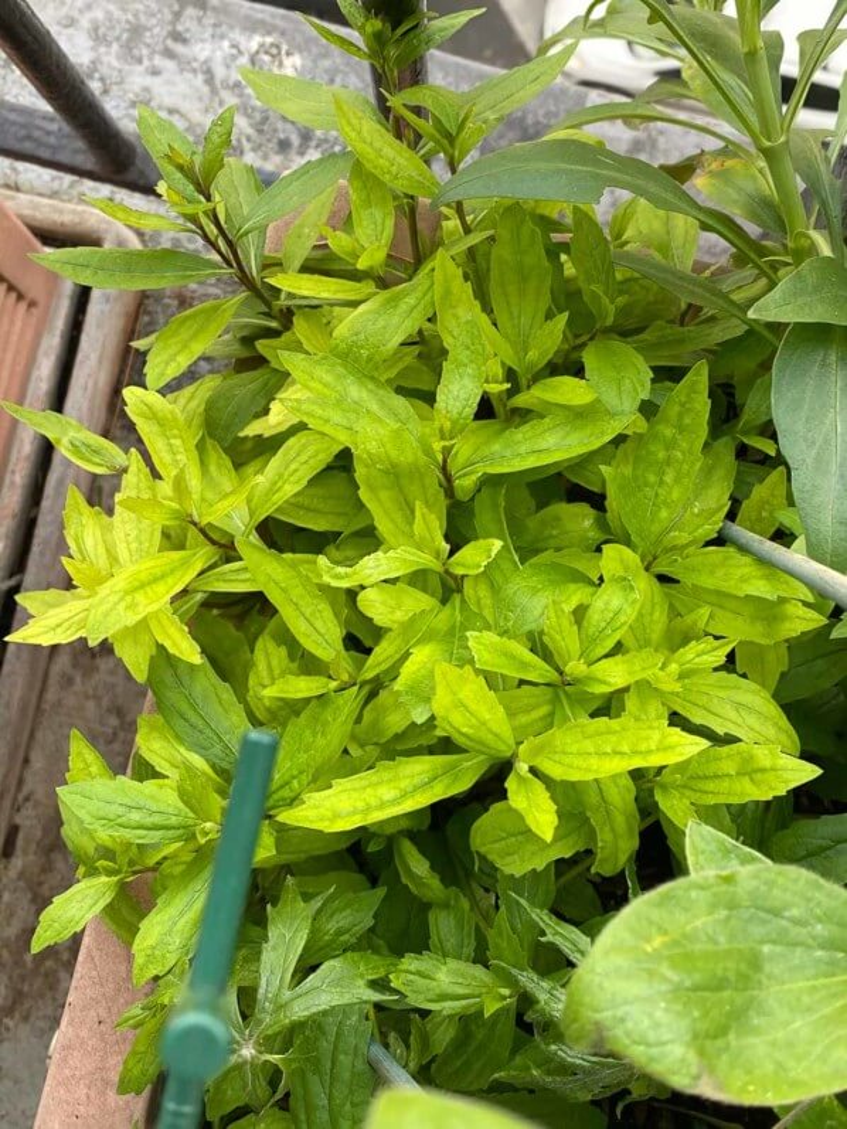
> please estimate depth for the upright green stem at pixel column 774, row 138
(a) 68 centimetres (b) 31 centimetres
a
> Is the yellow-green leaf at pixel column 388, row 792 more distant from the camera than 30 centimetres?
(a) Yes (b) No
a
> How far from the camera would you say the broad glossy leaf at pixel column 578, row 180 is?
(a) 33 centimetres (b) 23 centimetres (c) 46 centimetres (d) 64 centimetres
d
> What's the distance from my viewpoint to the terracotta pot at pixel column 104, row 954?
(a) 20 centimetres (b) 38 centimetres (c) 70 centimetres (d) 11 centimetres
c
